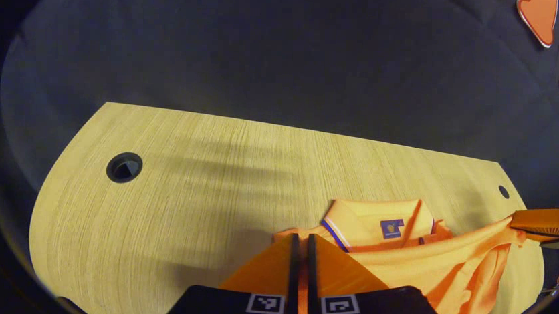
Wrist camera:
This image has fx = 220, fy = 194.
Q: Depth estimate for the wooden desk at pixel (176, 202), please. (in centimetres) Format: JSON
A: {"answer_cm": 23.8}
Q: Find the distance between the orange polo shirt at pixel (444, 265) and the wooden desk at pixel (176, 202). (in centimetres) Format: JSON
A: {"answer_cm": 35.3}
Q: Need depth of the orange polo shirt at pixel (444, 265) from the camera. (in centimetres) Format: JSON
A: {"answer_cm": 17.9}
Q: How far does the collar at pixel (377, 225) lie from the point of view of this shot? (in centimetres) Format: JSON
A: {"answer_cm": 25.2}
